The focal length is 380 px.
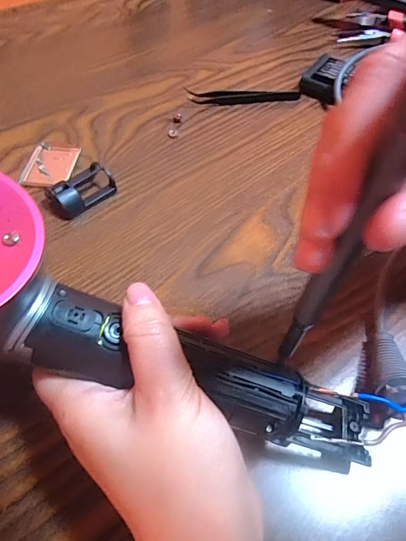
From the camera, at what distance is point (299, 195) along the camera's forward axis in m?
0.300

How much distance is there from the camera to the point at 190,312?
235mm

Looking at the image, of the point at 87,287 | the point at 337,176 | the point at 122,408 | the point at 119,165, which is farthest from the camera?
the point at 119,165

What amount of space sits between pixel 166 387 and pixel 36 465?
94 mm

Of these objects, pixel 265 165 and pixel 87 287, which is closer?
pixel 87 287

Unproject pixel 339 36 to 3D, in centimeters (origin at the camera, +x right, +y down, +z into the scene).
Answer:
(16.3, -27.9, 44.9)

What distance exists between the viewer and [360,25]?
43.9 cm

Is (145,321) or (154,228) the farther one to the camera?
(154,228)

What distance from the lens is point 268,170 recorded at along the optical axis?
31.7cm

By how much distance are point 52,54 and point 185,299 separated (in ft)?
1.109

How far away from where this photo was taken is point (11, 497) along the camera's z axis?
6.89 inches

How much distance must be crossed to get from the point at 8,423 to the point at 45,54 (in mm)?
384

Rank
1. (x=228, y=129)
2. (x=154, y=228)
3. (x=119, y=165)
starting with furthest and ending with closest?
(x=228, y=129)
(x=119, y=165)
(x=154, y=228)

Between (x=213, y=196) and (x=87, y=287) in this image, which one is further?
(x=213, y=196)

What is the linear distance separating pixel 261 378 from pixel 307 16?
50.6 centimetres

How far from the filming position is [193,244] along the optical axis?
0.267 metres

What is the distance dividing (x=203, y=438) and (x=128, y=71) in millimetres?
377

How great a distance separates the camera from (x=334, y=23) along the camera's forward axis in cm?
48.2

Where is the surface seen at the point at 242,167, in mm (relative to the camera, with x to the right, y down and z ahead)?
(33, -87, 319)

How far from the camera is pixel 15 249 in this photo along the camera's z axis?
0.465 feet

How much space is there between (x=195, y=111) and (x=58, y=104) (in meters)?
0.127

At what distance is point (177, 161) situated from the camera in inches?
12.56

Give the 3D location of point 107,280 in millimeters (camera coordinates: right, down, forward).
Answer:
(-62, 7, 246)
